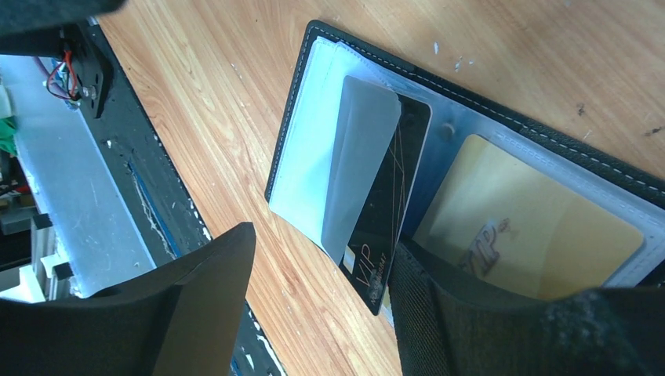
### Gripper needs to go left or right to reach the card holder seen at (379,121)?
Right.

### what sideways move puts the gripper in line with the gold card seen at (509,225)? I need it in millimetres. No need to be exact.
64 millimetres to the right.

